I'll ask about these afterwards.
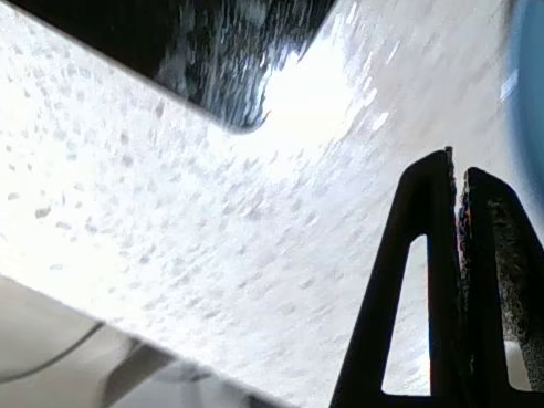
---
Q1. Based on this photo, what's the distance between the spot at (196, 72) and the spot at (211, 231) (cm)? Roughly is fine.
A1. 6 centimeters.

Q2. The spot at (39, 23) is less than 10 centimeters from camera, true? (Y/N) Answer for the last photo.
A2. N.

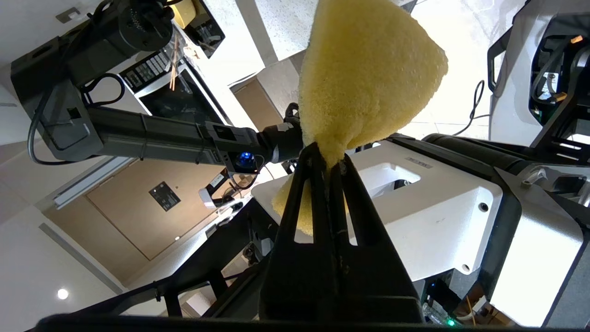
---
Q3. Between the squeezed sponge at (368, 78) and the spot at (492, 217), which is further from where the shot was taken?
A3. The spot at (492, 217).

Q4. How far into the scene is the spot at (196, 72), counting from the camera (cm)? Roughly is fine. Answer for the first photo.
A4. 24 centimeters.

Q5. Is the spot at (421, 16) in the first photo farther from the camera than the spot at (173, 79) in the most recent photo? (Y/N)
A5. N.

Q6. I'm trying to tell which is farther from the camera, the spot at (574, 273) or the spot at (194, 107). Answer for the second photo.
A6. The spot at (194, 107).

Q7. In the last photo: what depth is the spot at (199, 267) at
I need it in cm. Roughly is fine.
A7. 33 centimeters.

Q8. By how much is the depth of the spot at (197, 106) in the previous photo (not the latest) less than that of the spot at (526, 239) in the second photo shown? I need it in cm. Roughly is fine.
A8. 6 centimeters.

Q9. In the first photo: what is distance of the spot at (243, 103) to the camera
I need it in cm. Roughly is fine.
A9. 25 centimeters.

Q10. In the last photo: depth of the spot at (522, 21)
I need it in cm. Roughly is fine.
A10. 78 centimeters.

